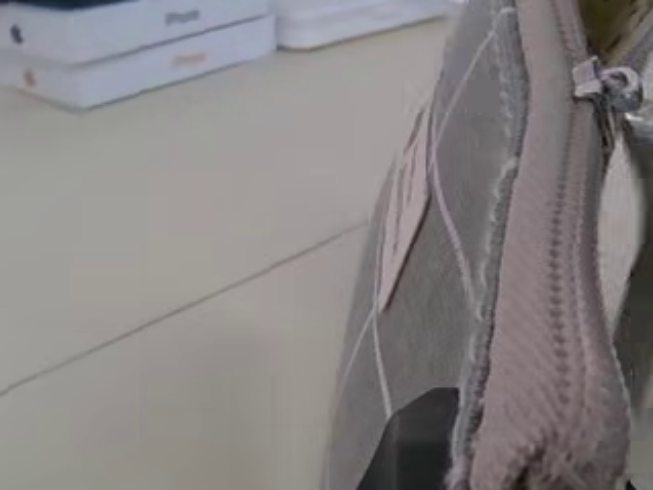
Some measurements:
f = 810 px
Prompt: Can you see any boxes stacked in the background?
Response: Yes, there are boxes stacked at the top left.

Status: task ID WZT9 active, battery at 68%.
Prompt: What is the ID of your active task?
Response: WZT9

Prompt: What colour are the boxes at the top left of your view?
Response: The boxes are white.

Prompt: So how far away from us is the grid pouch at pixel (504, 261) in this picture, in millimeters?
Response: 76 mm

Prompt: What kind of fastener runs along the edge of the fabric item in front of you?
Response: A zipper

